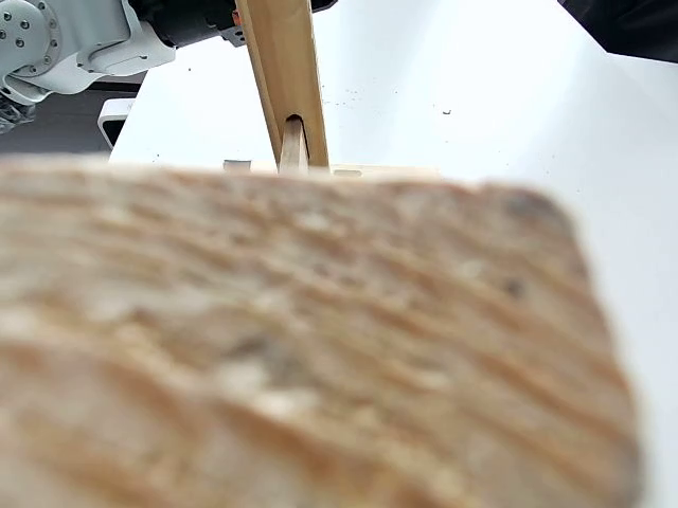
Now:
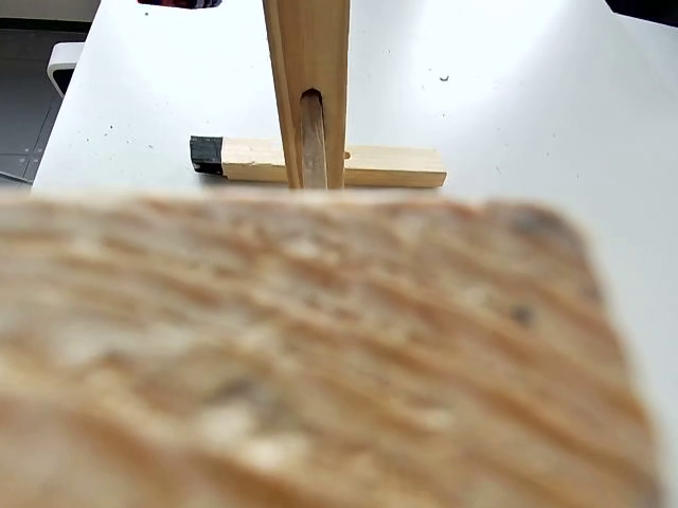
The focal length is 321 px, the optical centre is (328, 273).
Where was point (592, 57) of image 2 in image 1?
[588, 89]
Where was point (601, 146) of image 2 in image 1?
[599, 164]
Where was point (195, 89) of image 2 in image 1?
[230, 125]
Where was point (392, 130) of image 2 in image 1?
[400, 154]
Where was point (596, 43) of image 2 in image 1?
[592, 77]
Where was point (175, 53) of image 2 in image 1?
[214, 98]
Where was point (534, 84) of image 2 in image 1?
[532, 113]
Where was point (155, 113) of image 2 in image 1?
[196, 145]
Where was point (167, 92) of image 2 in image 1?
[207, 128]
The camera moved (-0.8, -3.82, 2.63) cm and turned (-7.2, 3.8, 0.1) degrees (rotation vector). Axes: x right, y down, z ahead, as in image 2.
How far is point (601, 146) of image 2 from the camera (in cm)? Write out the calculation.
Same point in image 1: (599, 164)
Lens distortion: small
Without the rotation = (599, 164) rotated by (7.2, -3.8, -0.1) degrees = (577, 124)
Shift in x = 577 - 601 = -24 px
Pixels from centre = 577 - 328 = 249 px
Depth = (focal length * move right - pixels from centre * move ahead) / shift = (321 * (-0.8) - 249 * 2.63) / (-24) = (-256.8 - 654.87) / (-24) = -911.67 / (-24) = 38.0 cm
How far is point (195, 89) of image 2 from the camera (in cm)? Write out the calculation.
Same point in image 1: (230, 125)
Lens distortion: small
Without the rotation = (230, 125) rotated by (7.2, -3.8, -0.1) degrees = (198, 69)
Shift in y = 69 - 89 = -20 px
Pixels from centre = 69 - 273 = -204 px
Depth = (focal length * move down - pixels from centre * move ahead) / shift = (321 * (-3.82) - (-204) * 2.63) / (-20) = (-1226.22 - (-536.52)) / (-20) = -689.7 / (-20) = 34.5 cm
